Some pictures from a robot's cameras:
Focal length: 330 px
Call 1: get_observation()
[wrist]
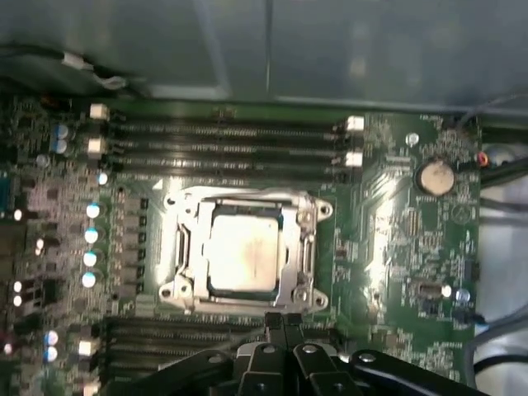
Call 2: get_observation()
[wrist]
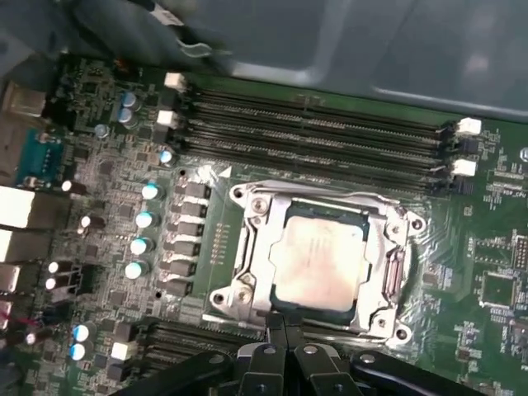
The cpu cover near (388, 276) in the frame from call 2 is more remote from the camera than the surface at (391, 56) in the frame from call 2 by 2.1 cm.
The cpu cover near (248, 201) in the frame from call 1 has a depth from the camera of 19.5 cm.
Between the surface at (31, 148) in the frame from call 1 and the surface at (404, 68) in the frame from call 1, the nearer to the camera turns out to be the surface at (404, 68) in the frame from call 1.
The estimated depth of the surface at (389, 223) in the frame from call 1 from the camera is 20.1 cm.
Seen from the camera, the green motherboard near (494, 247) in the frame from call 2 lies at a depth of 16.7 cm.
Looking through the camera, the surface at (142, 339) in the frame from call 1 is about 19.7 cm away.
